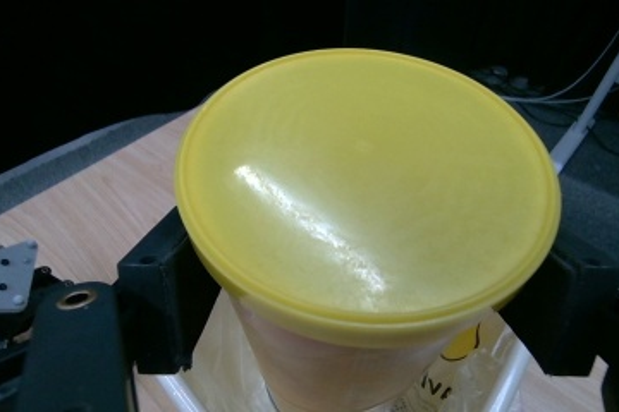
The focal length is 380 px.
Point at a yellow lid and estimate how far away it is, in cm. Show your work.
Location: (368, 193)
Edge pixels: (177, 196), (557, 196)
Size in the image = 557 − 177 = 380 px
Real size ≈ 7.0 cm
Depth = focal length × real size ÷ size in the image = 380 × 7.0 ÷ 380 = 7.0 cm
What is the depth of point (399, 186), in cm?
7.0
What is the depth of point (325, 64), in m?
0.091
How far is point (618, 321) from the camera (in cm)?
6.7
